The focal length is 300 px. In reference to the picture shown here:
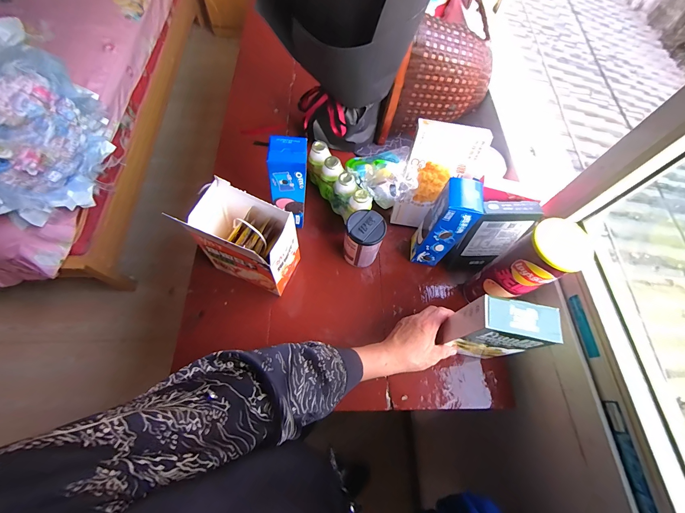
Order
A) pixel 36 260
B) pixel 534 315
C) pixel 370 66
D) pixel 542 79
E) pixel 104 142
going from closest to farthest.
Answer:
1. pixel 534 315
2. pixel 370 66
3. pixel 542 79
4. pixel 36 260
5. pixel 104 142

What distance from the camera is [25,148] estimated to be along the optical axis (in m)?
0.82

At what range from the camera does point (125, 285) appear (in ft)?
4.38

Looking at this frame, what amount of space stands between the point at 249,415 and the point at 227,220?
312mm

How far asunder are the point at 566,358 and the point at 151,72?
208.7 cm

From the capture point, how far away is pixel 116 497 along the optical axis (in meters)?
0.17

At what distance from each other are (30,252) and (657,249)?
3.11 m

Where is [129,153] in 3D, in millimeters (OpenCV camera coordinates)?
(-956, -463, 1335)

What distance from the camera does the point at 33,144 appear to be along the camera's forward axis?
84.1cm

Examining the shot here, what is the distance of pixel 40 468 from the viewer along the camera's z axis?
0.15 m

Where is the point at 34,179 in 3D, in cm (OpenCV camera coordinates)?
(-91.7, -22.9, 88.8)

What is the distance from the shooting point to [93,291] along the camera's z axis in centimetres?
133.2

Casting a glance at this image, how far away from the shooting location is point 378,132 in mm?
664

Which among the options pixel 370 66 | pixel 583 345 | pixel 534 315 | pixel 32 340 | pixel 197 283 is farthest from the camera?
pixel 32 340

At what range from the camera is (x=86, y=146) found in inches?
40.54

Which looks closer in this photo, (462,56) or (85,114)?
(462,56)

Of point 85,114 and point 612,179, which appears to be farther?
point 85,114

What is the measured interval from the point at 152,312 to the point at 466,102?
149.2 cm

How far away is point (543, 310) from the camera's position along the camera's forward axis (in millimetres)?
351

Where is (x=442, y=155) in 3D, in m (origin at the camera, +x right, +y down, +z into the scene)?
(0.162, -0.164, 0.484)

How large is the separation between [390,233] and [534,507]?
538 mm

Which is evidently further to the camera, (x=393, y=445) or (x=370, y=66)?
(x=393, y=445)

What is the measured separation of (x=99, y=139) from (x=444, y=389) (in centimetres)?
140.8
